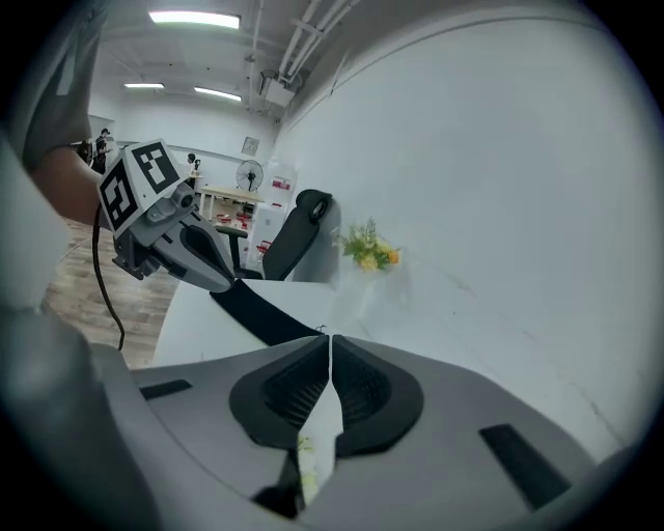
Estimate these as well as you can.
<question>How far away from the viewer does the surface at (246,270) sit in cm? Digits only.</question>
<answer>107.6</answer>
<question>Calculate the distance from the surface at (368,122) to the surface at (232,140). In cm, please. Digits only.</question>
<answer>555.5</answer>
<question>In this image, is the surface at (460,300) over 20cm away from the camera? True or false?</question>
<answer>True</answer>
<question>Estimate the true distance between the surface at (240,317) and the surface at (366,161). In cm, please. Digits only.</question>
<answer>77.6</answer>
